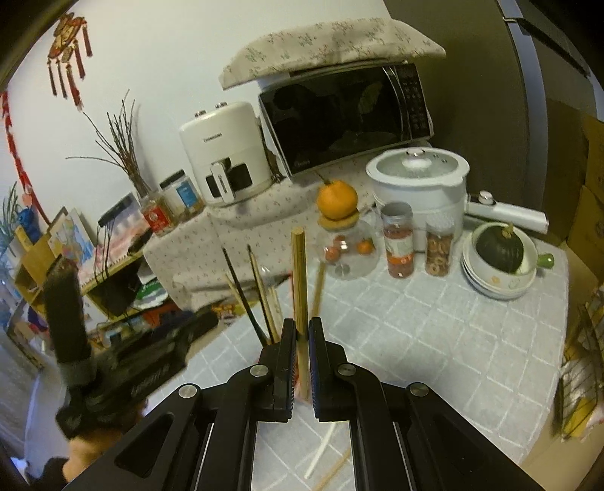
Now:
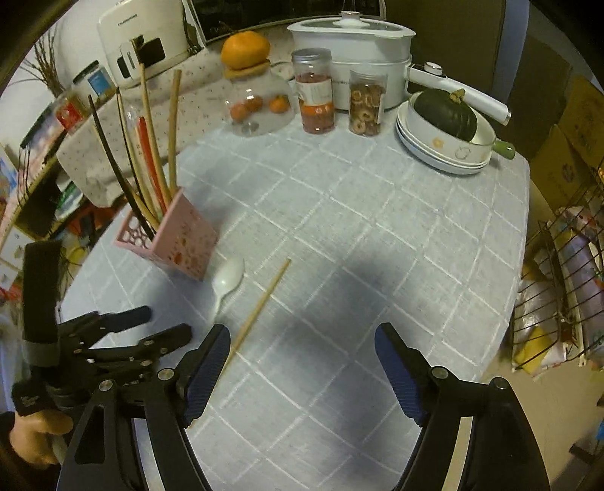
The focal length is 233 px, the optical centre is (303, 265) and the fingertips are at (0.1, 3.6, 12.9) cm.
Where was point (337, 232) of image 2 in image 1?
[423, 367]
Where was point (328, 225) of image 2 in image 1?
[417, 363]
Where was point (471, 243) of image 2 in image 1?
[521, 356]
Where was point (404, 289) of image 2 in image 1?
[472, 404]
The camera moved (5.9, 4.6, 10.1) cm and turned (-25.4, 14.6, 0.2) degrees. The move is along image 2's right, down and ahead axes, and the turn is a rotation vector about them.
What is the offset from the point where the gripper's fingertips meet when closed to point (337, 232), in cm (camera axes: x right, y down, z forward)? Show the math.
Match in image 1: (423, 367)
Lens distortion: too large to triangulate
Depth ≈ 27.4 cm
Right of the camera = (x - centre x) * depth / focal length = (337 - 303) * 27.4 / 233 = 4.0 cm
Down from the camera = (y - centre y) * depth / focal length = (232 - 265) * 27.4 / 233 = -3.9 cm
Offset = (right, down, depth) - fingertips = (4.0, -3.9, 27.4) - (0.1, 3.6, 12.9) = (3.9, -7.5, 14.5) cm
Between the fingers? no
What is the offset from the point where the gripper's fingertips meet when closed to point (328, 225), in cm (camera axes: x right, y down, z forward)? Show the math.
Match in image 1: (417, 363)
Lens distortion: too large to triangulate
Depth ≈ 27.9 cm
Right of the camera = (x - centre x) * depth / focal length = (328 - 303) * 27.9 / 233 = 3.0 cm
Down from the camera = (y - centre y) * depth / focal length = (225 - 265) * 27.9 / 233 = -4.8 cm
Offset = (right, down, depth) - fingertips = (3.0, -4.8, 27.9) - (0.1, 3.6, 12.9) = (2.9, -8.4, 15.0) cm
Between the fingers? no
